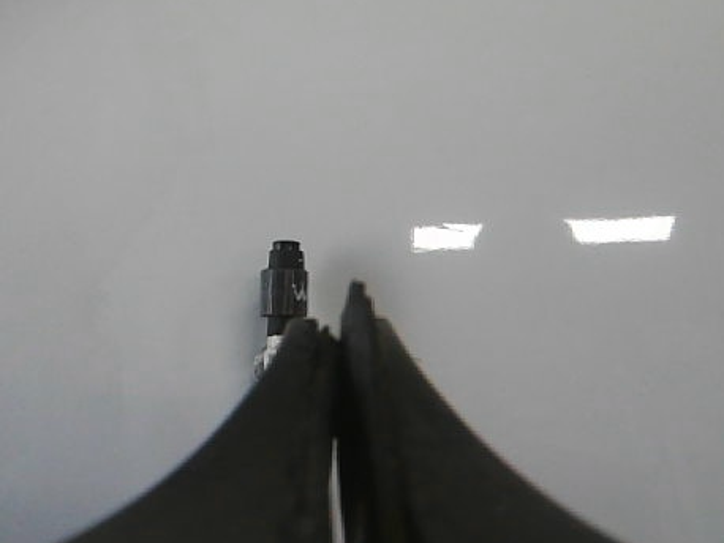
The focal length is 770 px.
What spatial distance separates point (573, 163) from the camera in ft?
1.22

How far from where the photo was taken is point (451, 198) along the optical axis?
37.2 cm

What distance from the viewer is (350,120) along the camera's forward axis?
375 millimetres

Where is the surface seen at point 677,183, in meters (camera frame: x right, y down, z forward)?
(0.149, -0.042, 0.370)

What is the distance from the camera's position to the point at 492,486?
0.258 feet

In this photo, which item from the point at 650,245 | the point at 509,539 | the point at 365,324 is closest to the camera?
the point at 509,539

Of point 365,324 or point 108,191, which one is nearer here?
point 365,324

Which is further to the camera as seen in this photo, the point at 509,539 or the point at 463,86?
the point at 463,86

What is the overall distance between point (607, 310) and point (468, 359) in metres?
0.07

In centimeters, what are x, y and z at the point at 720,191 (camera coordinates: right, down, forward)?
(16.8, -3.8, 36.9)

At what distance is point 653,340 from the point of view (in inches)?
14.44

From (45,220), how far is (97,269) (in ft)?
0.12

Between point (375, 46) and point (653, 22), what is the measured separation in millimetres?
136

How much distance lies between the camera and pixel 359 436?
0.335 feet

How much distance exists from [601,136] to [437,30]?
9.5cm

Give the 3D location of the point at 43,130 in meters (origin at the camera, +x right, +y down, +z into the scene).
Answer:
(-0.157, -0.070, 0.376)

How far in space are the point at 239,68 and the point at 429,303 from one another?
0.15 m

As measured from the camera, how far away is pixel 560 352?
0.37 meters

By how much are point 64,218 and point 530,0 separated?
252 mm

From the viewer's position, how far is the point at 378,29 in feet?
1.24

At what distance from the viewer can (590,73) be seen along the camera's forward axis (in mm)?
374

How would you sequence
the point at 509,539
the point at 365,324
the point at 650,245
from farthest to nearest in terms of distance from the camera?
1. the point at 650,245
2. the point at 365,324
3. the point at 509,539

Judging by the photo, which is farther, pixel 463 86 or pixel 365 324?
pixel 463 86
